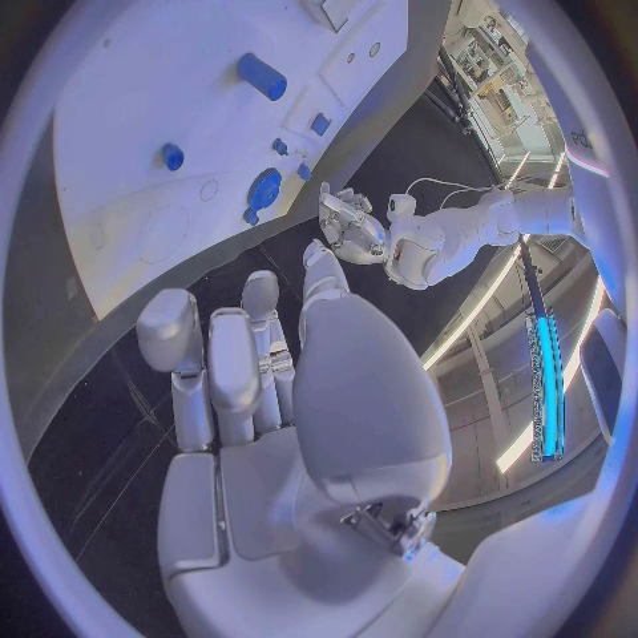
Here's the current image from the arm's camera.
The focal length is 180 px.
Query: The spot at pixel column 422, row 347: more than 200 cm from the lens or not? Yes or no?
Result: no
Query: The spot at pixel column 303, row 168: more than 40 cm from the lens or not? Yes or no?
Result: no
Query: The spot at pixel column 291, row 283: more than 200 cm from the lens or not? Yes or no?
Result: no
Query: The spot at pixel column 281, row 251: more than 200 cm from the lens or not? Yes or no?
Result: no
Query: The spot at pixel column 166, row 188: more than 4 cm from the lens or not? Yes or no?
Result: yes
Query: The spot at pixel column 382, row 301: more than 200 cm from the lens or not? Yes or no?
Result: no
